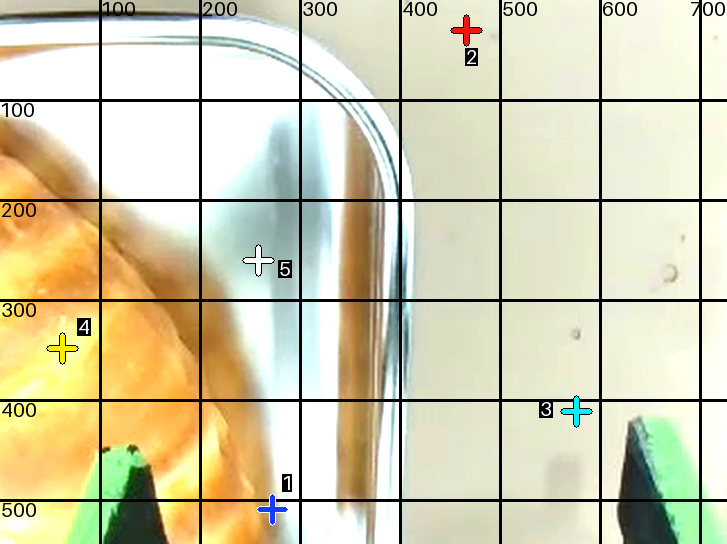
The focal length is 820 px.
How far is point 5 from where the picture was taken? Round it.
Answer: around 18 cm
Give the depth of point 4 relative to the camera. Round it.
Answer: around 15 cm
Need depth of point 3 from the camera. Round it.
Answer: around 20 cm
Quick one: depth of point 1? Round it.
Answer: around 21 cm
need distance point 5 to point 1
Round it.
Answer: around 7 cm
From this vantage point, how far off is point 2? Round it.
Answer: around 16 cm
